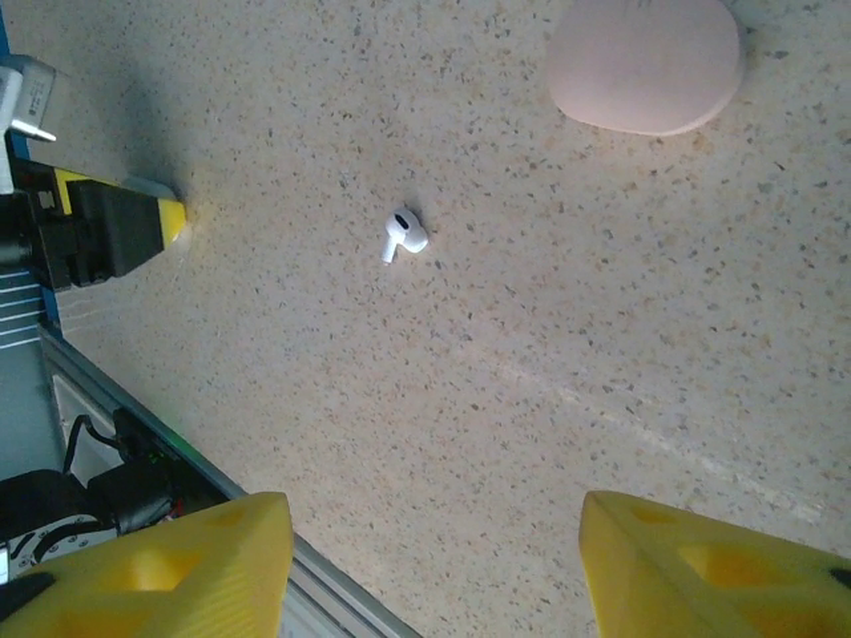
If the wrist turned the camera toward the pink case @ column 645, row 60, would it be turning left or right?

right

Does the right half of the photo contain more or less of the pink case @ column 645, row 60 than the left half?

more

